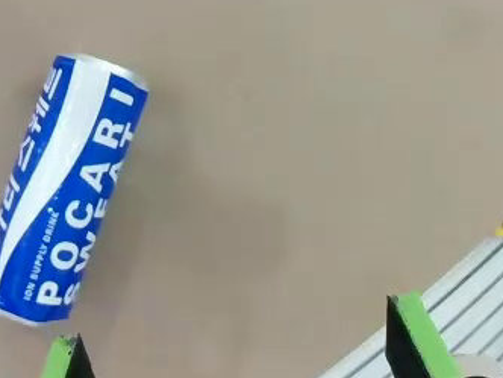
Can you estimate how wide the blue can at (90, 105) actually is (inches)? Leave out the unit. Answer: 2.0
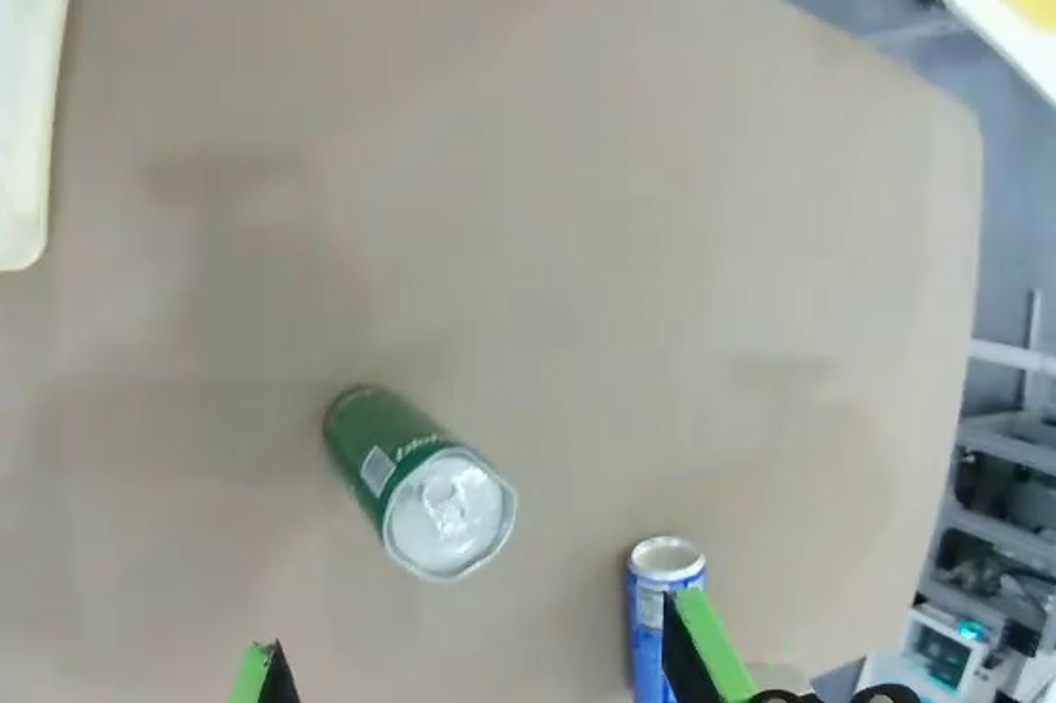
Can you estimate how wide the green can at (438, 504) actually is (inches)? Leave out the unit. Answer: 1.7
